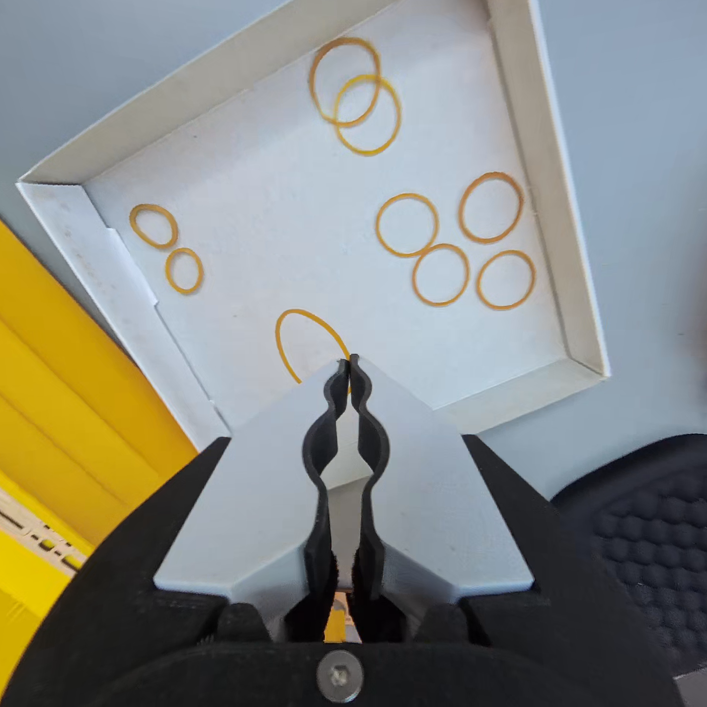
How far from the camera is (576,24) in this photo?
0.561ft

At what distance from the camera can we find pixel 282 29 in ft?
0.493

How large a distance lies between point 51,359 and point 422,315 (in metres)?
0.160

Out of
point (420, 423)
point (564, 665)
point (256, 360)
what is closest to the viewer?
point (564, 665)

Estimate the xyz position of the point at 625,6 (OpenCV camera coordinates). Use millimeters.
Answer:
(103, -130, 169)

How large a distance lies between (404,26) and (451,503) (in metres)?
0.180

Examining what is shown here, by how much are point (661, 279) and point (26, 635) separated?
1.390 ft

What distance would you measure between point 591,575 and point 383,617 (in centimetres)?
22.4

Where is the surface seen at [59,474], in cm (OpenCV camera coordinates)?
(-9.5, 4.0, 12.4)

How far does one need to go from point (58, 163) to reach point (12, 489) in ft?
0.392

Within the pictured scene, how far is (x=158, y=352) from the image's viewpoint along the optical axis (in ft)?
0.615

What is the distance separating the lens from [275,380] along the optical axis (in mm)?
211

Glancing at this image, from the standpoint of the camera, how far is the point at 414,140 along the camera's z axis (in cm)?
18.1

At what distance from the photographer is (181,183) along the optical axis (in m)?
0.184

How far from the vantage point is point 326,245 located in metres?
0.192

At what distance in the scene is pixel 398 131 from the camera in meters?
0.180

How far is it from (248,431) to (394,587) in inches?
1.94

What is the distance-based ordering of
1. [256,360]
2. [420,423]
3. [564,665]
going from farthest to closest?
[256,360] > [420,423] > [564,665]

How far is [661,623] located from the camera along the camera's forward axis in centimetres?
23.8

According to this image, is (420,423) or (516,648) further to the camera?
(420,423)

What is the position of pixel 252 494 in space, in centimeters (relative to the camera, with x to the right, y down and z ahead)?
(-2.0, 2.9, 7.7)

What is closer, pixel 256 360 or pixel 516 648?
pixel 516 648
